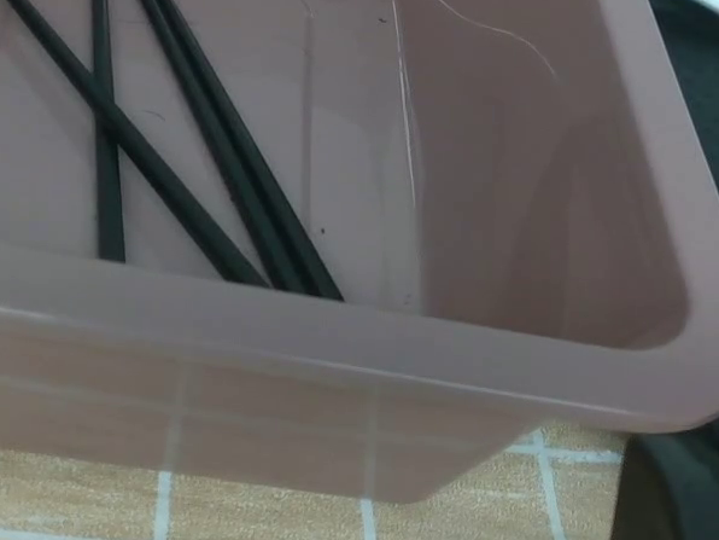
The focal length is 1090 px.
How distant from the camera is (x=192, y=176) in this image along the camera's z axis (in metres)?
0.313

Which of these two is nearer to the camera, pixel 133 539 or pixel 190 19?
pixel 133 539

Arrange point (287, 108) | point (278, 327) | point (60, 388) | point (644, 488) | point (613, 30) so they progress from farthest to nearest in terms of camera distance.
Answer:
point (287, 108)
point (613, 30)
point (60, 388)
point (278, 327)
point (644, 488)

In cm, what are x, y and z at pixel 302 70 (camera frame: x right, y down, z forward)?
(-1.9, -6.7, 36.3)

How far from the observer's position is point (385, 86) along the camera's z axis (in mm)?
372

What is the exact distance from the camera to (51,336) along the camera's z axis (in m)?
0.157

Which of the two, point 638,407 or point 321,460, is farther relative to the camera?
point 321,460

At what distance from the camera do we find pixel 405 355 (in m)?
0.169

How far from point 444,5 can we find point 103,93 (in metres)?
0.120

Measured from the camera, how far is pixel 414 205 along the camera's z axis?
33.3 centimetres

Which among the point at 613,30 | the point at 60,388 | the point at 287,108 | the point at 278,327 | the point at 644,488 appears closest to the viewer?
the point at 644,488

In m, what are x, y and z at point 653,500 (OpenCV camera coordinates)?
(0.028, 0.022, 0.108)

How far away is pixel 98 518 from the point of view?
23.1 cm

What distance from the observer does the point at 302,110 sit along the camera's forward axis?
349 mm

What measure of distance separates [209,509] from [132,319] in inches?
3.78

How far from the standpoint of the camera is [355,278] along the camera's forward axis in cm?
30.5

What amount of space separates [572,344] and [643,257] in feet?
0.160

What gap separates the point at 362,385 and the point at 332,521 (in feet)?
0.296

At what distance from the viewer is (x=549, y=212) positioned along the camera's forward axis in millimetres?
266

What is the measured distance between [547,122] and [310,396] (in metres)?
0.114

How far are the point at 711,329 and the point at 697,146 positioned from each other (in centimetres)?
5.5

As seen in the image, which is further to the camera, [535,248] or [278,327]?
[535,248]

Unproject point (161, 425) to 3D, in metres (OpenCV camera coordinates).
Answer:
(-0.040, 0.031, 0.219)
